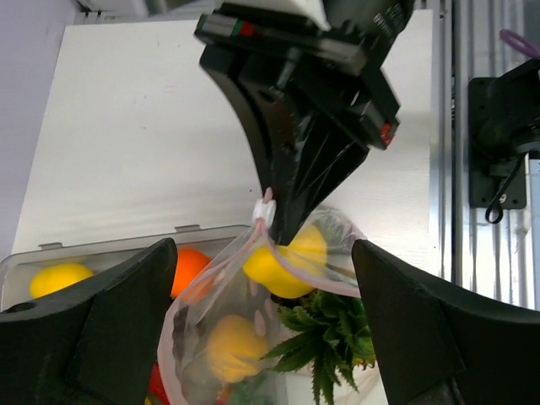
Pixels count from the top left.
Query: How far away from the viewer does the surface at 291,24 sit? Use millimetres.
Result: 122 millimetres.
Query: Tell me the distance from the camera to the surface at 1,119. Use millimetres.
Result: 555 millimetres.
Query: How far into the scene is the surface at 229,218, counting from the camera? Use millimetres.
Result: 525 millimetres.
